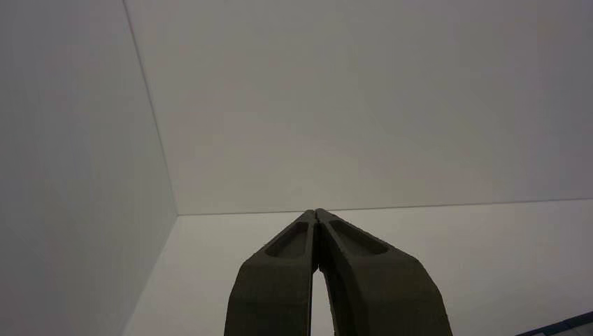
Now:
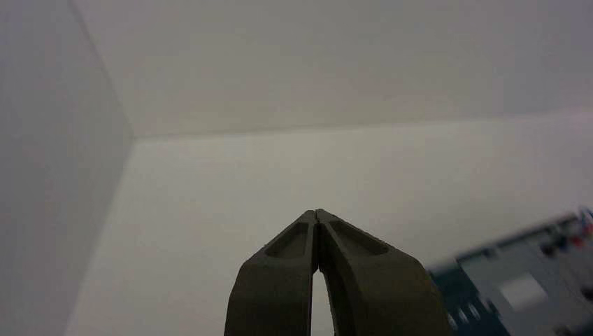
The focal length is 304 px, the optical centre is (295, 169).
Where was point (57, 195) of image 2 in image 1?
[112, 259]
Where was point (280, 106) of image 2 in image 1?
[314, 189]
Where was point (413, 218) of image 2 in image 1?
[450, 302]
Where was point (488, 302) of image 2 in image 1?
out of view
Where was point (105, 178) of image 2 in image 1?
[151, 248]
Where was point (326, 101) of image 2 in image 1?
[356, 184]
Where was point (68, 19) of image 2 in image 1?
[147, 114]
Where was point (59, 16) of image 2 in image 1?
[142, 112]
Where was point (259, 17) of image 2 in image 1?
[300, 113]
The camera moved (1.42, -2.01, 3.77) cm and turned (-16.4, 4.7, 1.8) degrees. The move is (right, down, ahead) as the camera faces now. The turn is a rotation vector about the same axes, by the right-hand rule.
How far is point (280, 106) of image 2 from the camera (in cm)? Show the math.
Same point in image 1: (314, 189)
Lens distortion: small
Without the rotation = (314, 189) rotated by (16.4, -4.7, -1.8) degrees = (288, 101)
Shift in x = 288 - 280 = 8 px, too small to triangulate
Depth by eye ≈ 57.4 cm
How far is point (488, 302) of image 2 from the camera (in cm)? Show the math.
Same point in image 1: out of view, so can't triangulate
Depth by eye ≈ 32.9 cm
